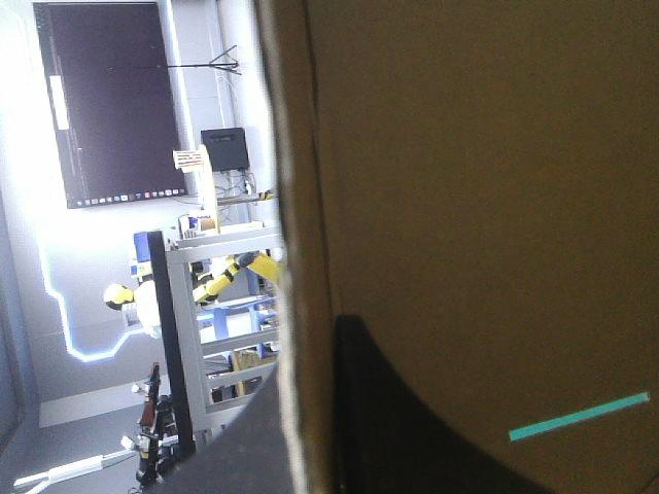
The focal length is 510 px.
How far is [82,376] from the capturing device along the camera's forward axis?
5.25 meters

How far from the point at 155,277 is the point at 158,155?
3633 mm

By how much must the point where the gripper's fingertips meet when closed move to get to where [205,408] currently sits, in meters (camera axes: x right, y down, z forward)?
(-0.399, 0.588, 1.577)

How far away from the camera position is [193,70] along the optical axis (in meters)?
5.05

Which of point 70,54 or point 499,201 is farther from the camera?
point 70,54

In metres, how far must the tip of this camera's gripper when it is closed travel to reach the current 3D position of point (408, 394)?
0.04

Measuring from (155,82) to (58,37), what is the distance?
0.91 metres

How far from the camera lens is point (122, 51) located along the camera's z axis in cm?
485.6

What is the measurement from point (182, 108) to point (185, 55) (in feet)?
1.69

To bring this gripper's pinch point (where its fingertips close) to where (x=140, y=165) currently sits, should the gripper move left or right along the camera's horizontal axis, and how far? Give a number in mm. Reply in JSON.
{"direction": "left", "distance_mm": 1807}

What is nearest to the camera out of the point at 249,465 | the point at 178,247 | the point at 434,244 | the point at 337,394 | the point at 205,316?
the point at 249,465

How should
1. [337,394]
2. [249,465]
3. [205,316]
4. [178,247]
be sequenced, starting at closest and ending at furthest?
1. [249,465]
2. [337,394]
3. [178,247]
4. [205,316]

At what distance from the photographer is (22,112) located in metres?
4.77

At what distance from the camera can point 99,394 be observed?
530.7cm

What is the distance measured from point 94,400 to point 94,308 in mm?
996

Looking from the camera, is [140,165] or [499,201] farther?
[140,165]

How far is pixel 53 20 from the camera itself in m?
4.67

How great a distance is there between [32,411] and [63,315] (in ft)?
3.18

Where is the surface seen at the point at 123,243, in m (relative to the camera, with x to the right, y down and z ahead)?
(-2.021, 0.220, 5.112)

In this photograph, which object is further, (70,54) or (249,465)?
(70,54)

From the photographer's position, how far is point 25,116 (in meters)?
4.78

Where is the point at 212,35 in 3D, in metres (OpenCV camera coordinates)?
(-1.115, -1.842, 5.064)

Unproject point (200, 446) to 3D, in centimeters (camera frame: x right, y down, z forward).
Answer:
(-42.0, 75.7, 172.5)

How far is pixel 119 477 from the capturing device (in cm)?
367.1

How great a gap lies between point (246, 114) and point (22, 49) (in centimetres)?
208.2

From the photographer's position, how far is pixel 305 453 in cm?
6.8

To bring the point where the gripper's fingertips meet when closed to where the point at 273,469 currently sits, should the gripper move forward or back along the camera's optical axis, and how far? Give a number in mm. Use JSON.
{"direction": "back", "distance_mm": 57}
